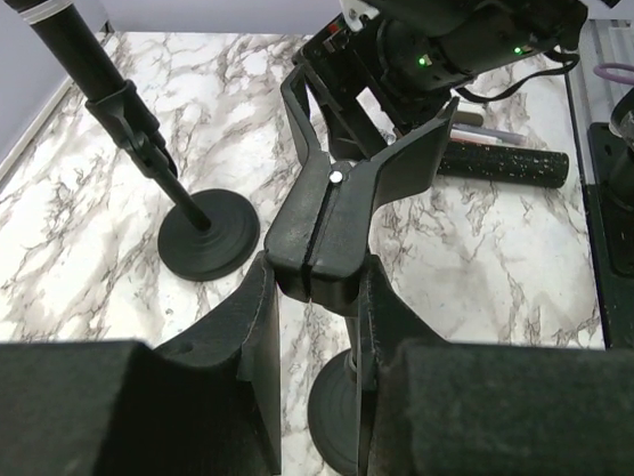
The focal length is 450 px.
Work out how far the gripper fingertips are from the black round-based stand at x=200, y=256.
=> About 13.9 inches.
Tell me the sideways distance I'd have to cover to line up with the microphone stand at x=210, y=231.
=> Left: 5.4 inches.
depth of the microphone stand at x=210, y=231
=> About 19.0 inches.
